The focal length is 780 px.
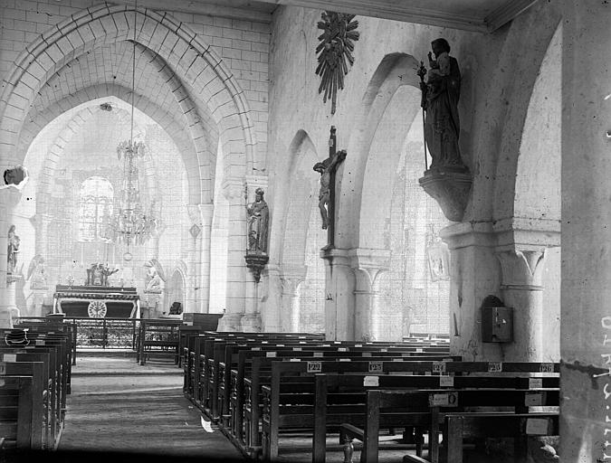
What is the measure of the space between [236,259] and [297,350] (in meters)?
9.25

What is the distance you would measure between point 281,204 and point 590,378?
11919 millimetres

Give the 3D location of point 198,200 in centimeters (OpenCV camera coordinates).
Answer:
(-292, -85, 2138)

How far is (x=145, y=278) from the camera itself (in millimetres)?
26891

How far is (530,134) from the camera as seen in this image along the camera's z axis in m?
6.84

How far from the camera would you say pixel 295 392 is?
5.22 meters

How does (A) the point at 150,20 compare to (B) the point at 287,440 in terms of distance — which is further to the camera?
(A) the point at 150,20

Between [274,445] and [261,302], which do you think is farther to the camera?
[261,302]

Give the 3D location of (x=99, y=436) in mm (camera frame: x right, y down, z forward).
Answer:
(-1803, 1791, 6836)

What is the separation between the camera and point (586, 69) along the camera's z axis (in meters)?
3.87

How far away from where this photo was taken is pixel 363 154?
10.9 m

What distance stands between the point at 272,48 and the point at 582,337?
45.0 feet

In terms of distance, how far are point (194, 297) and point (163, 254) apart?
5.74 metres

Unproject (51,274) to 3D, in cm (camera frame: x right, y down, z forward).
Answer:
(-874, 148, 2688)

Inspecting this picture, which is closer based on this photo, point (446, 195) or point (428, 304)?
point (446, 195)

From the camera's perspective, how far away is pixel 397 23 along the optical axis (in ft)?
31.3

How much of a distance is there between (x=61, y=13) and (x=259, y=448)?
491 inches

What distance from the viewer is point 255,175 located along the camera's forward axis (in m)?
16.2

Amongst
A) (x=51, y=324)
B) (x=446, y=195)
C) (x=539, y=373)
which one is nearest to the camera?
(x=539, y=373)

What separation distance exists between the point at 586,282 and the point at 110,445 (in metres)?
4.21

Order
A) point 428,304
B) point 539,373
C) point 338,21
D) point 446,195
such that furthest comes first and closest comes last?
point 428,304 > point 338,21 > point 446,195 > point 539,373

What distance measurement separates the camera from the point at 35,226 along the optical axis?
86.3 ft

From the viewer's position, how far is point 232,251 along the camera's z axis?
16562 millimetres
